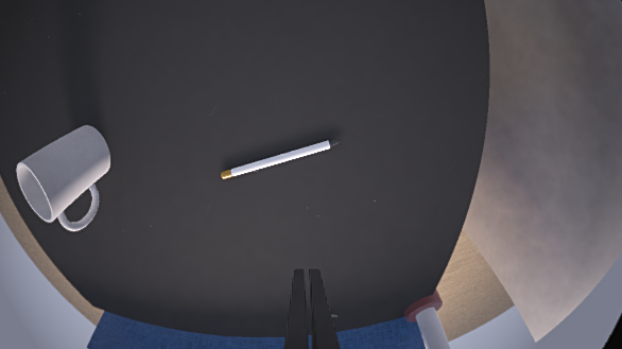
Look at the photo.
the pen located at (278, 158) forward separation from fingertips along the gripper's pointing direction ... 4 inches
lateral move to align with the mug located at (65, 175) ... left by 9 inches
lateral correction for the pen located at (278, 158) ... left
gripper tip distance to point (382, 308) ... 15 inches
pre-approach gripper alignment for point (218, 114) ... left by 3 inches / up by 3 inches
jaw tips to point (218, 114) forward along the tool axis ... 5 inches
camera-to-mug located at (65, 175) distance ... 6 inches
